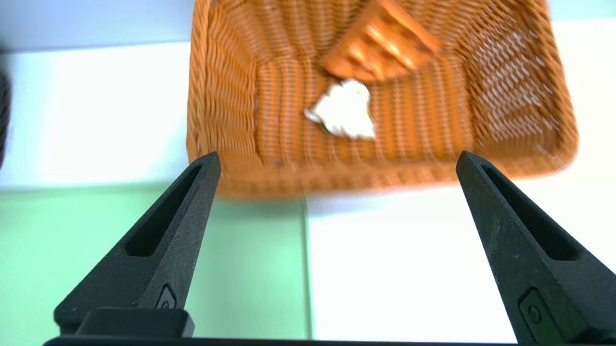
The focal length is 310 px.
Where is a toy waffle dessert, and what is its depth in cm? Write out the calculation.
Pixel: (386, 46)
Edges: (351, 26), (403, 75)
Span in pixels = sqrt((403 - 351)^2 + (75 - 26)^2) = 71 px
Actual span ≈ 7.4 cm
Depth = focal length * actual span / span in pixels = 310 * 7.4 / 71 = 32.3 cm
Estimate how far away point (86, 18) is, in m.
0.324
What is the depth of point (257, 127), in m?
0.324
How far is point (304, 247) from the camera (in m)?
0.300
